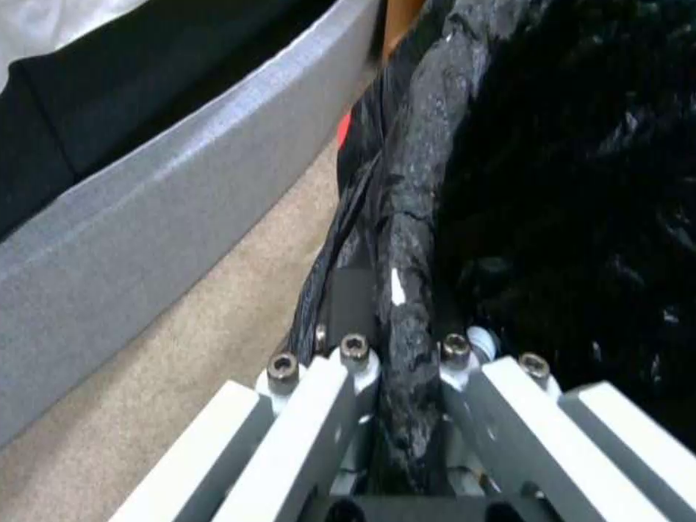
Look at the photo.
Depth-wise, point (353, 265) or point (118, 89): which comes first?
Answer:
Point (353, 265).
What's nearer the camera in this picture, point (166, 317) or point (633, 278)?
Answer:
Point (633, 278).
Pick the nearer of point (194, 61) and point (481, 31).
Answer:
Point (481, 31).
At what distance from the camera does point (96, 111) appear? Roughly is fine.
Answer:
Approx. 37 centimeters.
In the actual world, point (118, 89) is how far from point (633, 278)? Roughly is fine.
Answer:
Approx. 46 centimeters.
